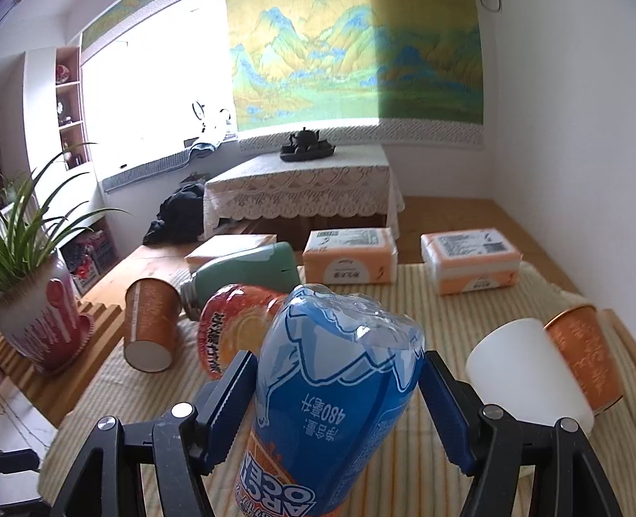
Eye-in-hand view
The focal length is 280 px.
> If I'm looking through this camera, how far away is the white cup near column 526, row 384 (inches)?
4.9in.
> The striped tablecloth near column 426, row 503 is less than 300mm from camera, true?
Yes.
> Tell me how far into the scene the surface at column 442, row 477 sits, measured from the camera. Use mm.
134mm.
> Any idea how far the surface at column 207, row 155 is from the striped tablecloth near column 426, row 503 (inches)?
77.2in.
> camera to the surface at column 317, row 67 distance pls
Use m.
1.366m.
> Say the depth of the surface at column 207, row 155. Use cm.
168.8cm.
